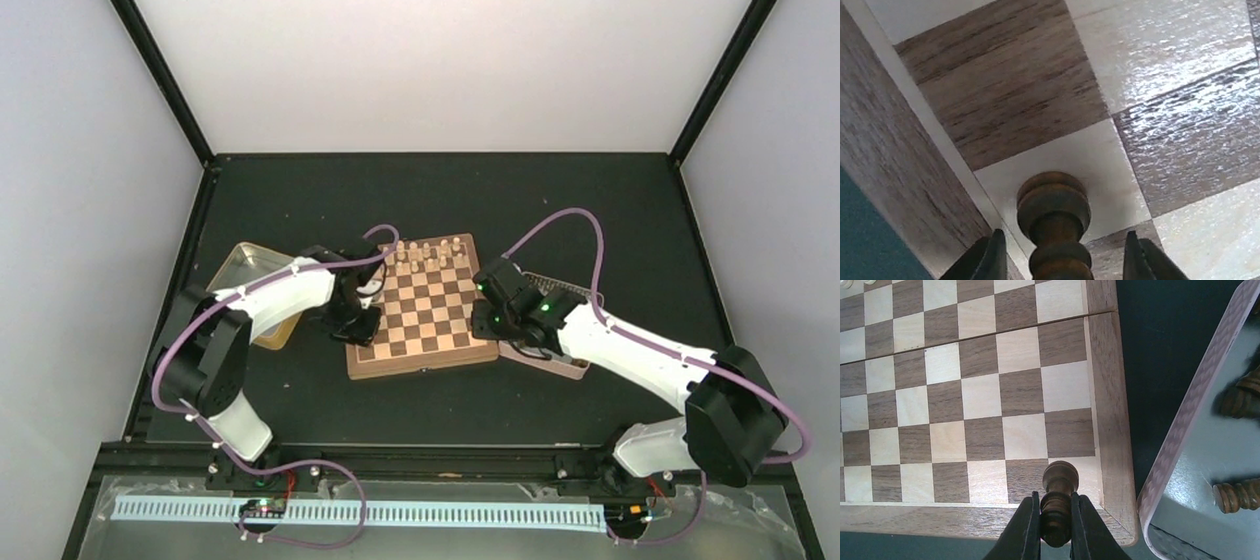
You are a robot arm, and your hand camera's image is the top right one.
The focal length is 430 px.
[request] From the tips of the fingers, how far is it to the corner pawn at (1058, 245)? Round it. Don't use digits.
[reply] Two centimetres.
